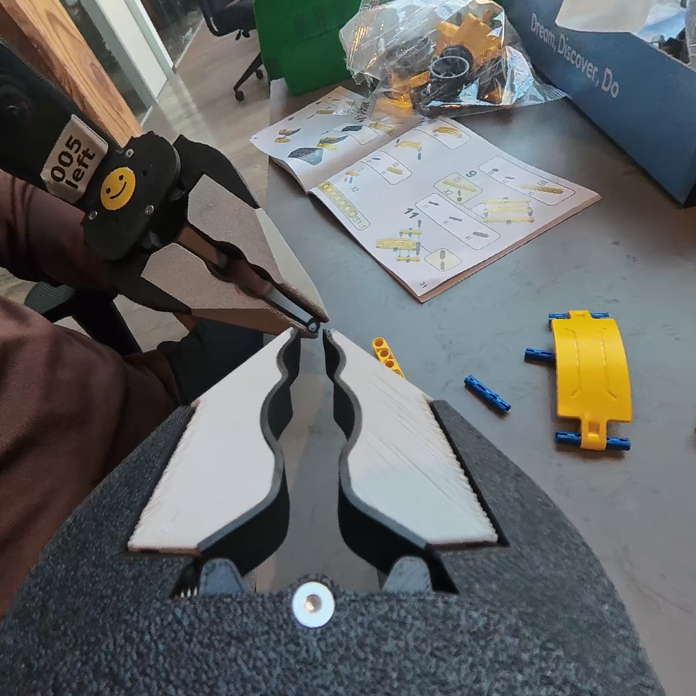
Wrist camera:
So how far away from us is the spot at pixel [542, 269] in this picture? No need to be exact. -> The spot at pixel [542, 269] lies at roughly 22 centimetres from the camera.
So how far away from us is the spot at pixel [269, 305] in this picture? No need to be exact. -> The spot at pixel [269, 305] lies at roughly 16 centimetres from the camera.
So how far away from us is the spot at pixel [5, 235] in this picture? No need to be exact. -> The spot at pixel [5, 235] lies at roughly 30 centimetres from the camera.
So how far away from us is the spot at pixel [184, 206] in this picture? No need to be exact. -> The spot at pixel [184, 206] lies at roughly 20 centimetres from the camera.
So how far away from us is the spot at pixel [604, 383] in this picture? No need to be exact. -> The spot at pixel [604, 383] lies at roughly 16 centimetres from the camera.
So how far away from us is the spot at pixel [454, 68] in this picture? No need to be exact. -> The spot at pixel [454, 68] lies at roughly 32 centimetres from the camera.
